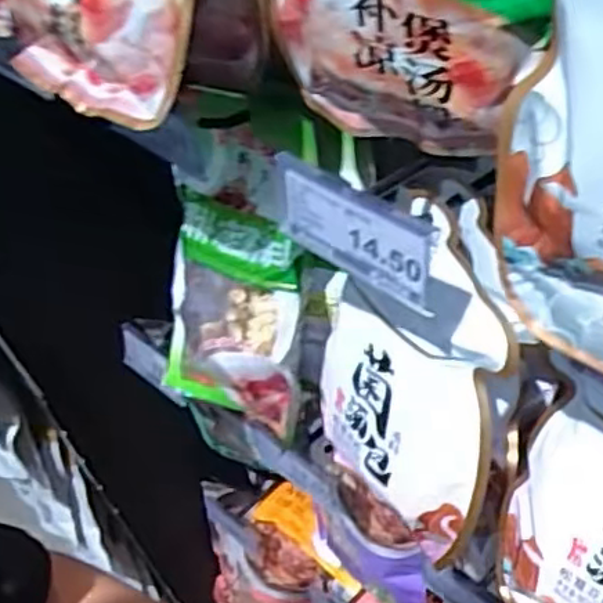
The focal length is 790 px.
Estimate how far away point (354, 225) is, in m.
0.38
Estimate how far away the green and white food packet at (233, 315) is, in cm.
56.9
